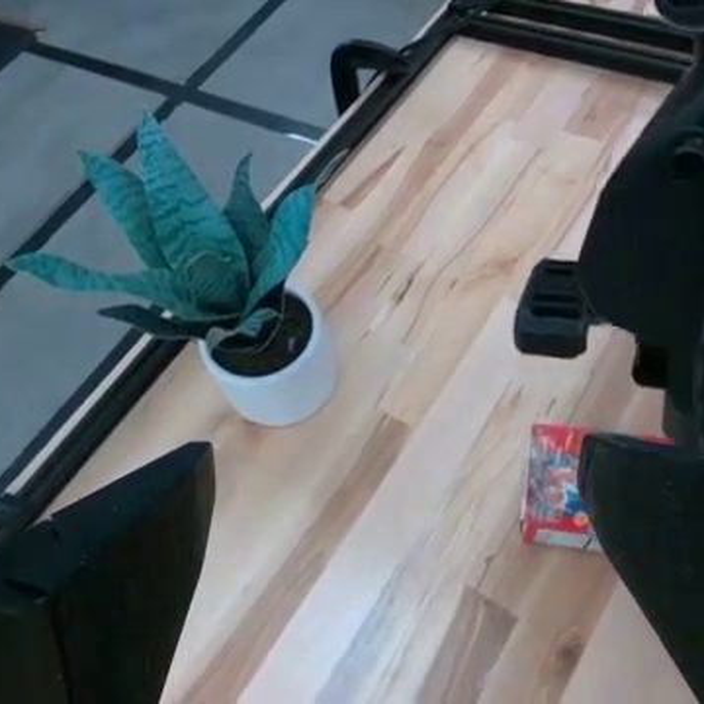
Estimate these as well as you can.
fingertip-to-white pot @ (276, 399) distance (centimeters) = 38.6
